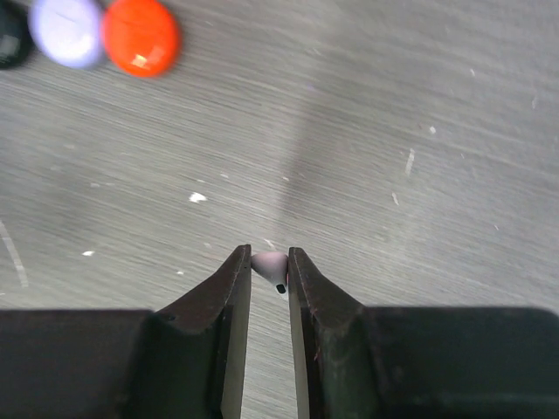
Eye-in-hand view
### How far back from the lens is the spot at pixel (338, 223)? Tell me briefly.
About 9.7 in.

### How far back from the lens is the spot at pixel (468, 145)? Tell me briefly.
About 8.8 in.

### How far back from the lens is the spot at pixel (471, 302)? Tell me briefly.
About 9.7 in.

